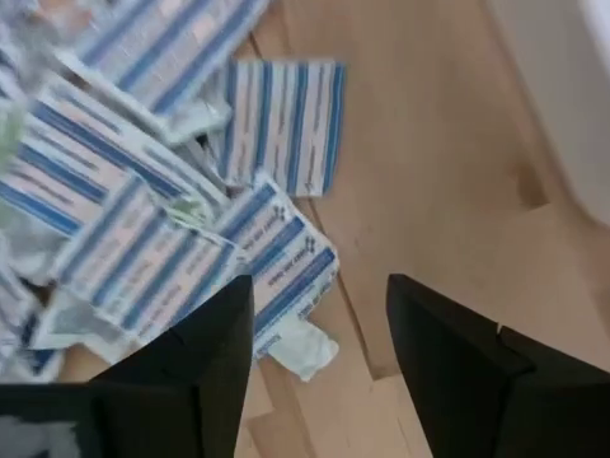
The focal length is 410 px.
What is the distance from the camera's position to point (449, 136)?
16.8 centimetres

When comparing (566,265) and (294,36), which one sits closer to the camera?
(566,265)

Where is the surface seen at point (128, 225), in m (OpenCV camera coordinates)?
(-0.073, -0.001, 0.169)

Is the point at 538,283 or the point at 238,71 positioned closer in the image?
the point at 538,283

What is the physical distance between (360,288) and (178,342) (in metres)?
0.110

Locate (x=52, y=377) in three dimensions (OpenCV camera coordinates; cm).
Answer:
(-11.4, 6.7, 18.1)

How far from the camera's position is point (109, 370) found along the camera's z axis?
0.200 feet

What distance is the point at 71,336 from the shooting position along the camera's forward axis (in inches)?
6.82

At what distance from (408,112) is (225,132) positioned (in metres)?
0.078

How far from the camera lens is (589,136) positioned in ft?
0.510

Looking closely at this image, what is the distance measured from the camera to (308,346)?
17.0 centimetres

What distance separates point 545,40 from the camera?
0.532ft

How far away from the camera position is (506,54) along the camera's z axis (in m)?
0.165

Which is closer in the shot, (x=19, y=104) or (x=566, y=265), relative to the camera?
(x=566, y=265)

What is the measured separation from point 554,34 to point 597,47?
0.199ft

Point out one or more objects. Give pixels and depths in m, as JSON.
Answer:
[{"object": "blue-striped packet", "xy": [281, 260], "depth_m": 0.172}]

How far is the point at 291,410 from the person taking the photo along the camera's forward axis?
0.170 meters

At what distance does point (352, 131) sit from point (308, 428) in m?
0.123
